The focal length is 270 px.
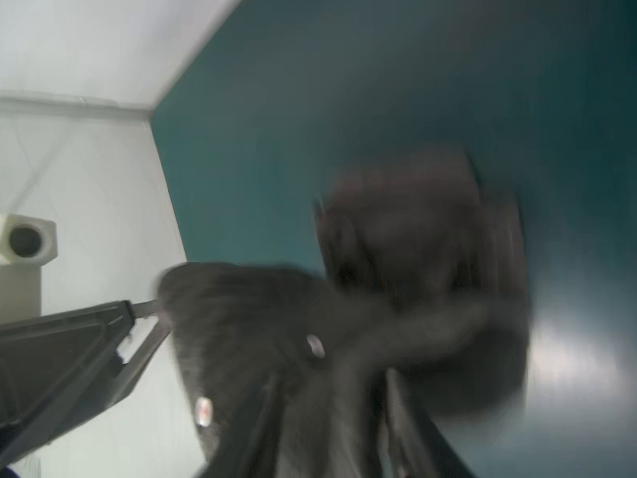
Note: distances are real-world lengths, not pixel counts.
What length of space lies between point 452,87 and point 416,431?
0.813 ft

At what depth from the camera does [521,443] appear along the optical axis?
253 millimetres

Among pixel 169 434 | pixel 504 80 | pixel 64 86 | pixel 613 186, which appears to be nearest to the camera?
pixel 613 186

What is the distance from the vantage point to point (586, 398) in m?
0.212

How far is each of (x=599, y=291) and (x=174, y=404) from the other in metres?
0.851

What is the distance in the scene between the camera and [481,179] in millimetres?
227

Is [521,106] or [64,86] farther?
[64,86]

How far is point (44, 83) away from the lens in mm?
507

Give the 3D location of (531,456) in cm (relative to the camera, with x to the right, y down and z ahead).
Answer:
(19.9, 19.0, 24.9)

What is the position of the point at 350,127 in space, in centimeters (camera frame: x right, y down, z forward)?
(3.7, -11.8, 29.9)

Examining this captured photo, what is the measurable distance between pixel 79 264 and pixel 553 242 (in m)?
0.805

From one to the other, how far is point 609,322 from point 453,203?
0.137m

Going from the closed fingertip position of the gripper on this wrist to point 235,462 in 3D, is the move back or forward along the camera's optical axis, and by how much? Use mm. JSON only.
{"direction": "back", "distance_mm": 35}

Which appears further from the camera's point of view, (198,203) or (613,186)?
(198,203)

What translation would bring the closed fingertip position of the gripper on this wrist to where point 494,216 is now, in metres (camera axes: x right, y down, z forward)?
(0.151, -0.066, 0.132)

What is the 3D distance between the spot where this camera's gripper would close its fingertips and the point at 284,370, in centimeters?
7.0

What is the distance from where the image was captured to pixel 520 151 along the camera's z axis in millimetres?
205

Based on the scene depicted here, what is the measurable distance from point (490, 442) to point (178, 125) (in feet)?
2.279

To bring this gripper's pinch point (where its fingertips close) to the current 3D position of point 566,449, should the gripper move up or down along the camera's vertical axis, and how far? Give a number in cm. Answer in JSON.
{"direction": "down", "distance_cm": 12.3}

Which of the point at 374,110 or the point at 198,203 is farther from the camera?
the point at 198,203

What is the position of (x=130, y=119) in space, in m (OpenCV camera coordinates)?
(-0.454, -0.271, 0.652)

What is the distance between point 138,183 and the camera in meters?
0.664

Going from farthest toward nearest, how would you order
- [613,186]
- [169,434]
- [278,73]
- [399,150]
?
[169,434]
[278,73]
[399,150]
[613,186]

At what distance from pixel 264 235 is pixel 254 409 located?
15.16 inches

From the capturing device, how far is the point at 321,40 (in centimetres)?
29.9

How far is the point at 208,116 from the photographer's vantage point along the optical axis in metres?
0.487

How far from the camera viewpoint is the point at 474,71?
8.37 inches
